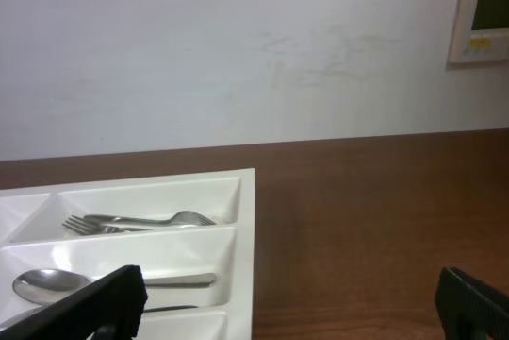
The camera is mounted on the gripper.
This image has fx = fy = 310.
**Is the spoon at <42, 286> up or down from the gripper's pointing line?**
down

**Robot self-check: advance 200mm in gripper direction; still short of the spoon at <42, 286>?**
Nope.

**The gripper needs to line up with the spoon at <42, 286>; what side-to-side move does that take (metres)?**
left by 0.240

